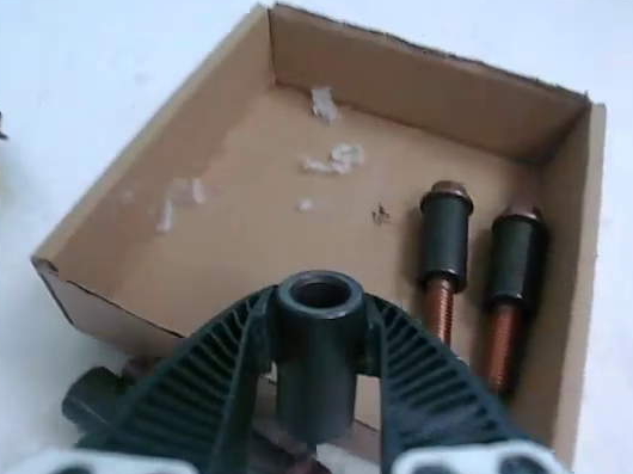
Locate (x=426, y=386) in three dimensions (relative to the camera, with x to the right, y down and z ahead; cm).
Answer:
(2.0, 2.7, 9.7)

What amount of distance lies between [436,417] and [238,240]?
0.159 metres

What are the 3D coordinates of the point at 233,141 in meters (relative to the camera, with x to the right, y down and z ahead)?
(-0.042, -0.048, 0.270)

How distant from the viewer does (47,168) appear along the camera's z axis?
253 mm

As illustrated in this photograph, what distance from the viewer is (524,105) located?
250 mm

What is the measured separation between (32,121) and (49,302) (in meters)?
0.105

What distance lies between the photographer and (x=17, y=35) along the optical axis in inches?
12.12

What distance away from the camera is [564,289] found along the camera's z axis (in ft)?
0.624

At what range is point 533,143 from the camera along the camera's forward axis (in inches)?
10.26

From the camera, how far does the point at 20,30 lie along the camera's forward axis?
0.311 meters

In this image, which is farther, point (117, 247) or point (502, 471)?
point (117, 247)

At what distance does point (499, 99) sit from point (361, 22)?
0.120 meters

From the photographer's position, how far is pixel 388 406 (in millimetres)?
92

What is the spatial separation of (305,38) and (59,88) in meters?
0.131

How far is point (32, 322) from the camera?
0.211 metres

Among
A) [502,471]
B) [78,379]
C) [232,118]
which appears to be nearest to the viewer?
[502,471]

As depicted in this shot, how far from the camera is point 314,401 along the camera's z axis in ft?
0.426

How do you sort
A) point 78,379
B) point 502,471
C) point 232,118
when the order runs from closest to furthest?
1. point 502,471
2. point 78,379
3. point 232,118

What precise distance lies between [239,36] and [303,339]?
172 mm

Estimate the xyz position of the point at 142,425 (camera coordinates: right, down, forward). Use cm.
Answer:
(-2.7, 3.0, 8.7)

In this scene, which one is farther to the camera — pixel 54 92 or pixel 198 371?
pixel 54 92

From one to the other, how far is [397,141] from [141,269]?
0.459 ft
